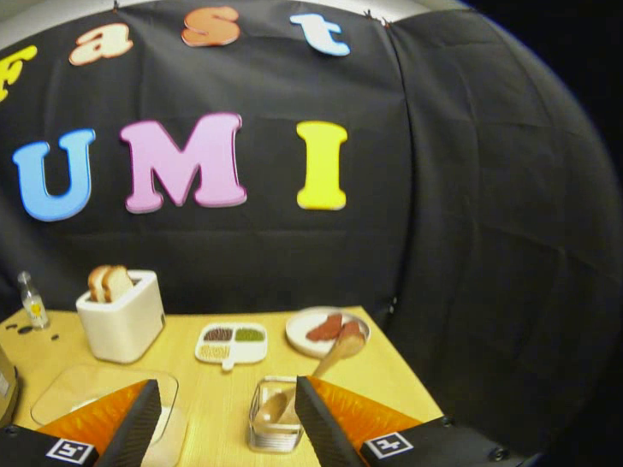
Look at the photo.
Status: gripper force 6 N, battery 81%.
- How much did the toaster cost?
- I can't tell the toaster's price from a photo.
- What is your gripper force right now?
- My gripper force is 6 N.
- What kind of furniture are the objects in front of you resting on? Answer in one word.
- Table
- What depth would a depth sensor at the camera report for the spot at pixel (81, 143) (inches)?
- about 21.3 in
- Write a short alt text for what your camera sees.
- A robot gripper reaches over a table with kitchen items in front of a black curtain decorated with colorful letters.
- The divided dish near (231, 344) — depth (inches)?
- about 21.7 in
